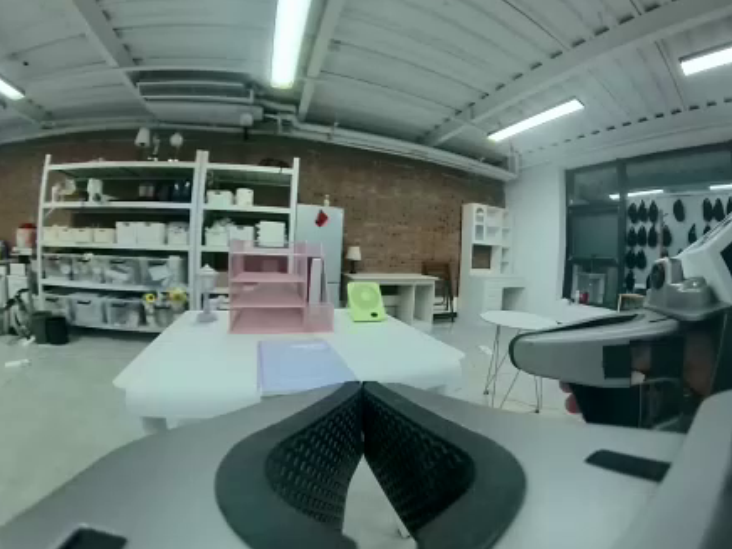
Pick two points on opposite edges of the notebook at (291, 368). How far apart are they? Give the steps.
Real size ≈ 19.4 cm
Edge pixels: (257, 368), (350, 368)
Size in pixels = 350 - 257 = 93 px
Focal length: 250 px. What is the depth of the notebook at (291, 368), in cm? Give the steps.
Depth = focal length * real size / size in pixels = 250 * 19.4 / 93 = 52.2 cm
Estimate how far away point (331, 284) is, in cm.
279.2
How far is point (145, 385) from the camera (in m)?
0.361
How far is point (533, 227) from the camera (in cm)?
380.6
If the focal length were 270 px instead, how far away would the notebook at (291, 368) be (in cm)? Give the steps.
Depth = focal length * real size / size in pixels = 270 * 19.4 / 93 = 56.3 cm
